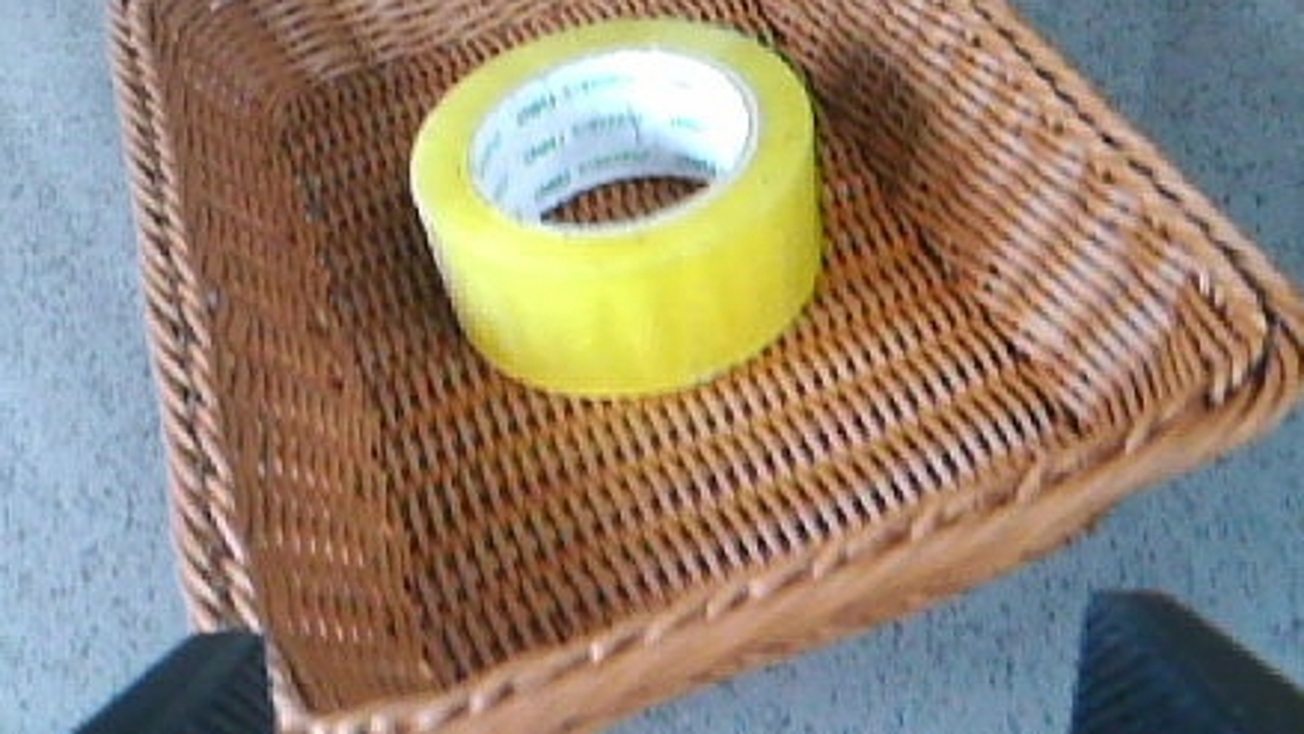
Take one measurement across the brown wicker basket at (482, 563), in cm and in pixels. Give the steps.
Physical span ≈ 24.1 cm
Edges: (165, 424), (1064, 63)
Span in the image = √((1064 - 165)² + (424 - 63)²) = 969 px
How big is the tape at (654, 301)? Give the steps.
Physical span ≈ 10.4 cm
Edges: (422, 222), (814, 195)
Span in the image = √((814 - 422)² + (222 - 195)²) = 393 px
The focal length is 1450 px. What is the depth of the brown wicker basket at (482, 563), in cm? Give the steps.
Depth = focal length · physical span / span in the image = 1450 · 24.1 / 969 = 36.1 cm
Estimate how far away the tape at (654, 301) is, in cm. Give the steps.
Depth = focal length · physical span / span in the image = 1450 · 10.4 / 393 = 38.4 cm
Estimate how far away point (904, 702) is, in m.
0.34
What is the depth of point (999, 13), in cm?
40.3
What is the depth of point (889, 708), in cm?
33.6
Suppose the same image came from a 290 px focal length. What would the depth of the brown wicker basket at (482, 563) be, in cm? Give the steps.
Depth = focal length · physical span / span in the image = 290 · 24.1 / 969 = 7.2 cm
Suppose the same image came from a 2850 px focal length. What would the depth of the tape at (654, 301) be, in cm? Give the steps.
Depth = focal length · physical span / span in the image = 2850 · 10.4 / 393 = 75.4 cm
